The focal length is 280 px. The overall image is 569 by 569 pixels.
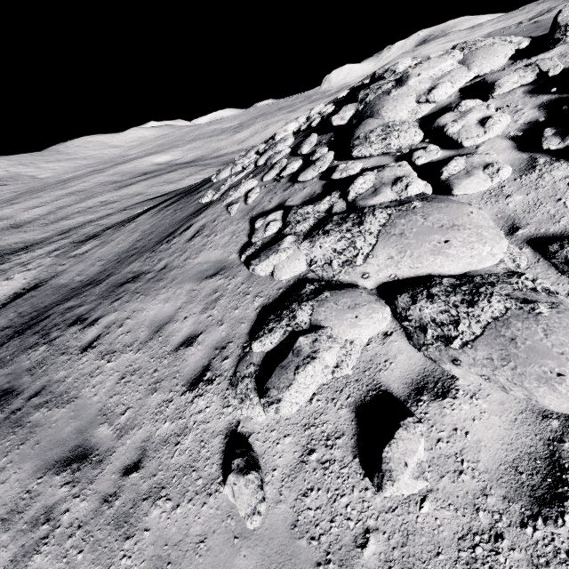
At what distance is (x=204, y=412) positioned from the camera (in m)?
4.06

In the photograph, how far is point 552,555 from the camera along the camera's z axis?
198cm

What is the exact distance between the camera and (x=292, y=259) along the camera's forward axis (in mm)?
5156

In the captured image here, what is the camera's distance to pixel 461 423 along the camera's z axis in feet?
8.77

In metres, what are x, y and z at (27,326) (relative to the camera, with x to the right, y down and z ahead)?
(-9.46, 1.55, 10.45)

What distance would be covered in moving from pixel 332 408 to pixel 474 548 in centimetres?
154

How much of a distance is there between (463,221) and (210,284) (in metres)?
4.99

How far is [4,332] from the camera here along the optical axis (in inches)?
448

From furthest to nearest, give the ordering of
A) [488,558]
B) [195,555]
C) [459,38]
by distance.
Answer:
[459,38] → [195,555] → [488,558]

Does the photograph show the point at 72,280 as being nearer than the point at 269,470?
No

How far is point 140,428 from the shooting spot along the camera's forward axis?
444cm

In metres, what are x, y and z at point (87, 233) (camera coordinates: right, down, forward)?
(-20.96, -5.44, 30.28)

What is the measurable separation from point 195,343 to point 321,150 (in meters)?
6.11

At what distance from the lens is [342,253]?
454 cm

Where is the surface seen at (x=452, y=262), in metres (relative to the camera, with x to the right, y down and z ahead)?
(2.07, -0.27, 3.51)

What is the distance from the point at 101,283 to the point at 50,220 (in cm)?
8311

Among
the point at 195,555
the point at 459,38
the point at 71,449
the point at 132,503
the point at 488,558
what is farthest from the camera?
the point at 459,38

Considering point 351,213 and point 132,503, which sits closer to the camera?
point 132,503

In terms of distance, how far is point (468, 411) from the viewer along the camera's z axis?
271cm

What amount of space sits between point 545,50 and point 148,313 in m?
10.6

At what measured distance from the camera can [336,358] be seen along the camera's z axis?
11.8 feet

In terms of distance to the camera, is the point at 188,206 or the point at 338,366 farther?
the point at 188,206

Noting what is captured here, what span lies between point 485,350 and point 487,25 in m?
26.3
